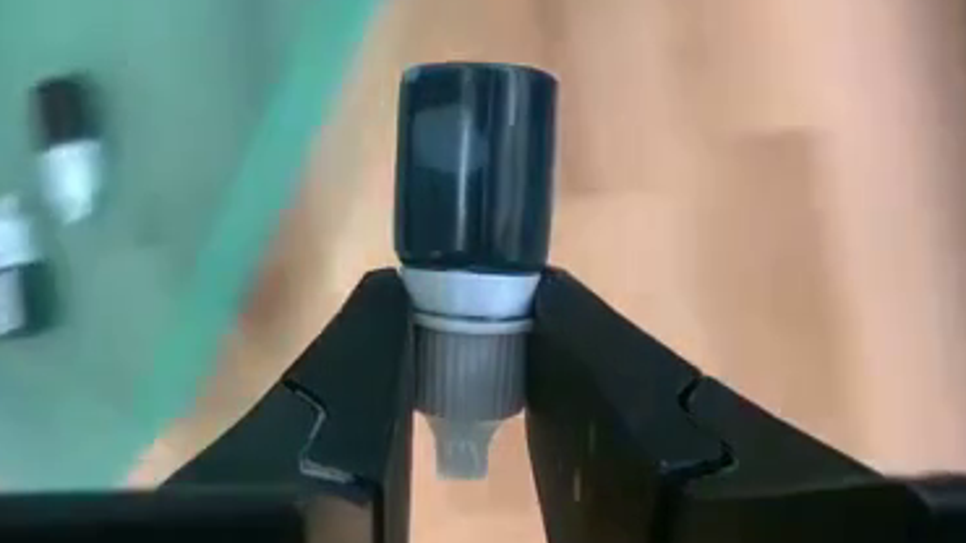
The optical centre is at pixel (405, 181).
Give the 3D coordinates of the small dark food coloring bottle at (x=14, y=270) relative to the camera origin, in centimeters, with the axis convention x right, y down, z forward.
(-13.9, 3.3, 30.4)
